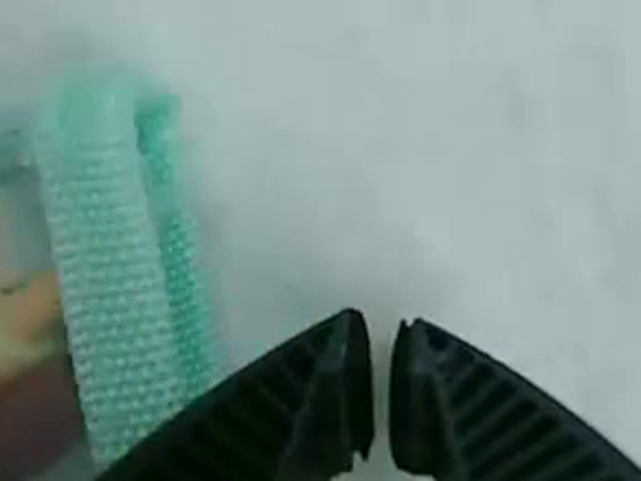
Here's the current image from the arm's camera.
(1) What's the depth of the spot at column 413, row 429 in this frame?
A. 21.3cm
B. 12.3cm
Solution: B.
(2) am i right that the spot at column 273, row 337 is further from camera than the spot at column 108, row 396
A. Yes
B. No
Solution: A.
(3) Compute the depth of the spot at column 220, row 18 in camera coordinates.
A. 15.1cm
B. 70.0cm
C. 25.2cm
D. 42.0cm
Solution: A.
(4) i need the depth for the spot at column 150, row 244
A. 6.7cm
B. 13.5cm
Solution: B.
